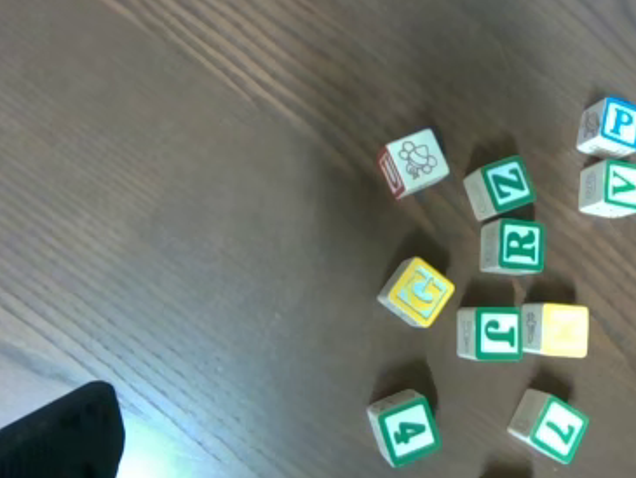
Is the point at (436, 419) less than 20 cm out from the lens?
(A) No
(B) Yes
(A) No
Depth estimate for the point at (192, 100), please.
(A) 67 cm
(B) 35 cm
(B) 35 cm
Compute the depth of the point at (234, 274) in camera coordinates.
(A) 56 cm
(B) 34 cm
(B) 34 cm
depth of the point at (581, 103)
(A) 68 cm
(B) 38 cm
(B) 38 cm
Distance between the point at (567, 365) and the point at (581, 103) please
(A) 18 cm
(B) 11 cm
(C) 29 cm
(A) 18 cm
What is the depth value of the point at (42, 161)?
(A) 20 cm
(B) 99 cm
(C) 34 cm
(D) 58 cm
(C) 34 cm
